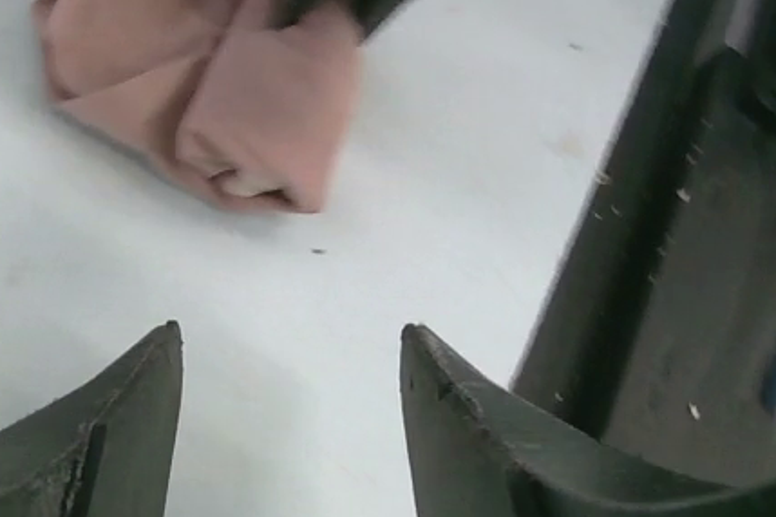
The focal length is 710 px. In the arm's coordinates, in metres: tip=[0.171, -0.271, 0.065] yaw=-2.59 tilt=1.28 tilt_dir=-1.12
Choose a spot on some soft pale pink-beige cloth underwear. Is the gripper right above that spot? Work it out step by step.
Soft pale pink-beige cloth underwear: at (169, 62)
Where the gripper would land: (222, 399)
Offset right in the picture ≈ -0.024 m
Offset up in the picture ≈ 0.100 m
Picture right, in the arm's axes = (cos(yaw), sin(yaw)) = (cos(-2.59), sin(-2.59)) = (-0.852, -0.524)
Picture up, in the arm's axes = (-sin(yaw), cos(yaw)) = (0.524, -0.852)
Move = offset right · picture right + offset up · picture up = -0.024 · (-0.852, -0.524) + 0.100 · (0.524, -0.852) = (0.073, -0.073) m
Goal = tip + move = (0.171, -0.271) + (0.073, -0.073) = (0.244, -0.344) m
Distance to move = √(0.073² + (-0.073)²) = 0.103 m
Lined up (within 0.02 m)? 0.103 ≥ 0.02, so no
